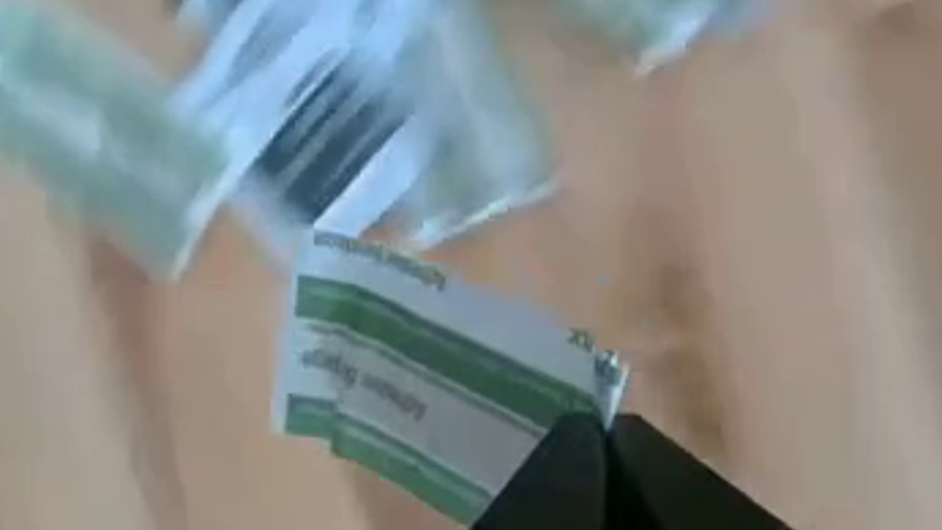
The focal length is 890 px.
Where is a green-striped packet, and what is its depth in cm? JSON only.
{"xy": [9, 77], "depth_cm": 20.6}
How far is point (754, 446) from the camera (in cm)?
20.0
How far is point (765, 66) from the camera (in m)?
0.197
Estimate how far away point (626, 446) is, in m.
0.093
